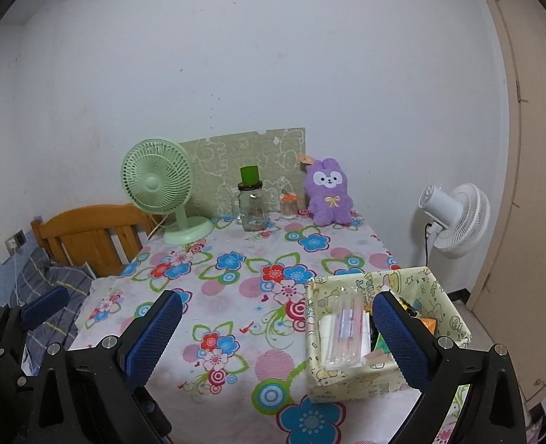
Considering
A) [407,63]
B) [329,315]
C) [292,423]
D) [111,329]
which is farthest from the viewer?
[407,63]

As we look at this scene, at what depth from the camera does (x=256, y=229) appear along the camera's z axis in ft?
2.238

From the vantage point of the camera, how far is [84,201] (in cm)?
76.8

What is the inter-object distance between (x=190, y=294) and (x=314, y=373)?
0.341 m

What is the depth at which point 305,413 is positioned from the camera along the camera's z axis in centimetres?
21.1

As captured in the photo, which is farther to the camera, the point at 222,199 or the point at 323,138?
the point at 222,199

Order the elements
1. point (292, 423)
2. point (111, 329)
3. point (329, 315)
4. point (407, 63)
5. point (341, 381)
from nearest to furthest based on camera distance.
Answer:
point (341, 381), point (292, 423), point (329, 315), point (111, 329), point (407, 63)

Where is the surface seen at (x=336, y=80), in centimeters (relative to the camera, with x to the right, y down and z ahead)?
(20.4, -46.0, 62.7)

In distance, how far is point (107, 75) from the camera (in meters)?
0.568

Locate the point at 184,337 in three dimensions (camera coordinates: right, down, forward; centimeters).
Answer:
(-15.4, 19.8, 34.3)

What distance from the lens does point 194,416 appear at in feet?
0.687

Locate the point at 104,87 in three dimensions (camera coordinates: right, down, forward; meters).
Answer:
(-0.645, -0.517, 0.586)

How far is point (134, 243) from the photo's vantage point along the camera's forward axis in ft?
2.712

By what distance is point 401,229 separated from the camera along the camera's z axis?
0.845 metres

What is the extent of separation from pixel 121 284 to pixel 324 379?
537 mm

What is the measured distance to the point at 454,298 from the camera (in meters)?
1.057

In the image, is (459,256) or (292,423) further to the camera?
(459,256)

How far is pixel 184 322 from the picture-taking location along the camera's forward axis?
37.5 centimetres

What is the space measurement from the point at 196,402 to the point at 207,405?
1.9 centimetres

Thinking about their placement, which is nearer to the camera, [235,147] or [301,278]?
[301,278]

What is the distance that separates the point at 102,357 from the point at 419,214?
1.020 m

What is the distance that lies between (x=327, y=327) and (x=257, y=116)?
633 mm

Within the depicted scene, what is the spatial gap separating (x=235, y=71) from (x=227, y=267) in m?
0.592
